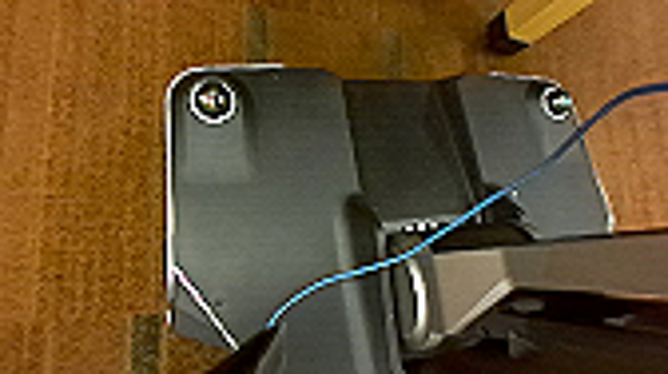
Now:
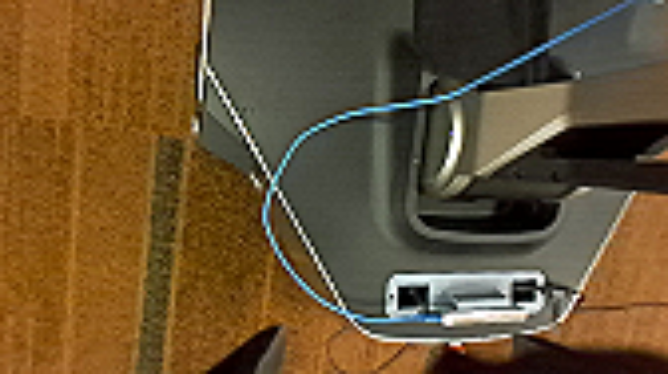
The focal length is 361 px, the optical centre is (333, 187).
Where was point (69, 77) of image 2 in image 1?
[40, 276]
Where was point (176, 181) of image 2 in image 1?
[156, 359]
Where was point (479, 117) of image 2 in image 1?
[435, 278]
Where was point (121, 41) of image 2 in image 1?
[92, 231]
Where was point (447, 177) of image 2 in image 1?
[423, 332]
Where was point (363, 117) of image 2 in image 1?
[331, 284]
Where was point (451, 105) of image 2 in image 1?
[409, 263]
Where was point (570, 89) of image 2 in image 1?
[504, 255]
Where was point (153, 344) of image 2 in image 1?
out of view
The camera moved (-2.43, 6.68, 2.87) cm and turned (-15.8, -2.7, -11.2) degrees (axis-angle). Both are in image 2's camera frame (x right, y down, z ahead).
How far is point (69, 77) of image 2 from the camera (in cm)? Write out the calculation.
Same point in image 1: (40, 276)
Lens distortion: small
Corrected for the turn = (40, 276) rotated by (15.8, 2.7, 11.2) degrees = (68, 120)
Shift in y = 120 - 77 = 43 px
Pixels from centre = 120 - 187 = -67 px
Depth = (focal length * move down - pixels from centre * move ahead) / shift = (361 * 6.68 - (-67) * 2.87) / 43 = (2411.48 - (-192.29)) / 43 = 2603.77 / 43 = 60.6 cm
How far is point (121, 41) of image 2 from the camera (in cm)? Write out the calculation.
Same point in image 1: (92, 231)
Lens distortion: small
Corrected for the turn = (92, 231) rotated by (15.8, 2.7, 11.2) degrees = (117, 86)
Shift in y = 86 - 41 = 45 px
Pixels from centre = 86 - 187 = -101 px
Depth = (focal length * move down - pixels from centre * move ahead) / shift = (361 * 6.68 - (-101) * 2.87) / 45 = (2411.48 - (-289.87)) / 45 = 2701.35 / 45 = 60.0 cm
